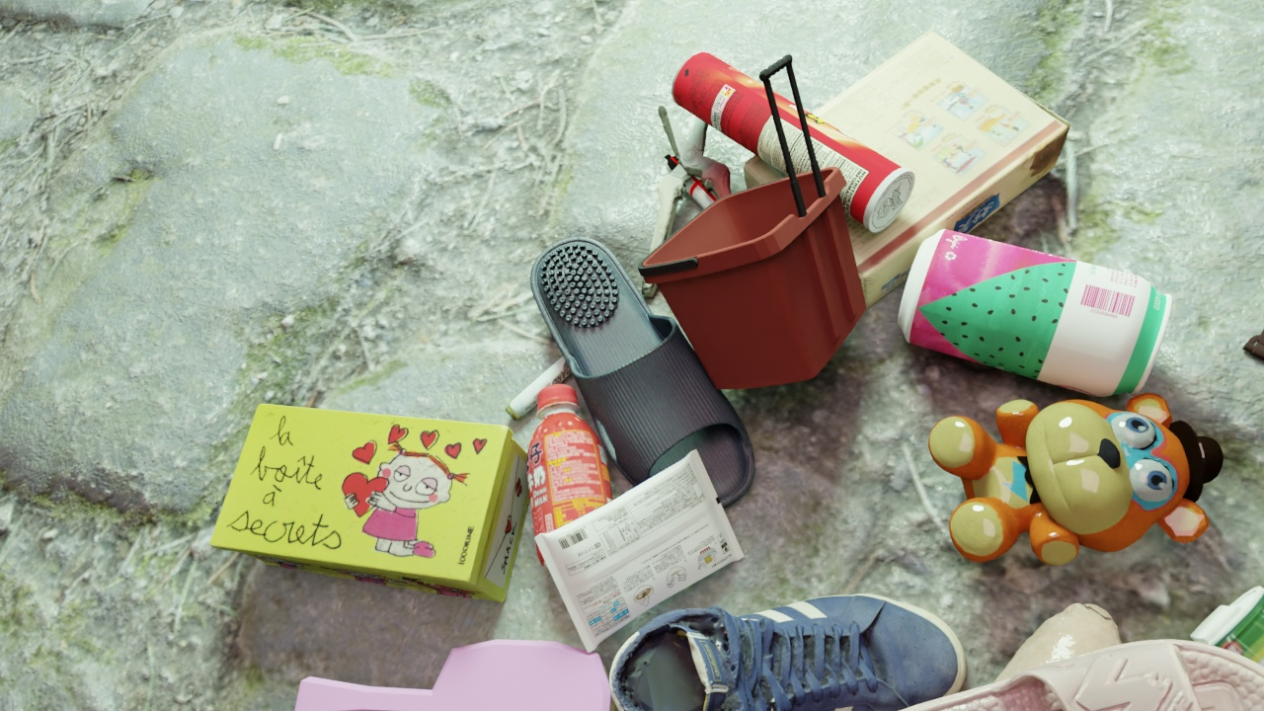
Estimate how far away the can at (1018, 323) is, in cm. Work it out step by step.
Edge pixels: (907, 277), (1159, 346)
Actual span parallel to the image plane ≈ 18.8 cm
Apparent span = √((1159 − 907)² + (346 − 277)²) = 261 px
Focal length ≈ 910 px
Distance = focal length × actual span / apparent span = 910 × 18.8 / 261 = 65.5 cm
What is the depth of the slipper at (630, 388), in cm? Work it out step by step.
Edge pixels: (553, 245), (727, 506)
Actual span parallel to the image plane ≈ 24.1 cm
Apparent span = √((727 − 553)² + (506 − 245)²) = 314 px
Distance = focal length × actual span / apparent span = 910 × 24.1 / 314 = 69.8 cm
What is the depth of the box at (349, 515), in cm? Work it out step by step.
Edge pixels: (232, 473), (524, 521)
Actual span parallel to the image plane ≈ 22.9 cm
Apparent span = √((524 − 232)² + (521 − 473)²) = 296 px
Distance = focal length × actual span / apparent span = 910 × 22.9 / 296 = 70.4 cm
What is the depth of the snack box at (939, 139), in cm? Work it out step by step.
Edge pixels: (860, 279), (1068, 122)
Actual span parallel to the image plane ≈ 21.5 cm
Apparent span = √((1068 − 860)² + (279 − 122)²) = 261 px
Distance = focal length × actual span / apparent span = 910 × 21.5 / 261 = 75.0 cm
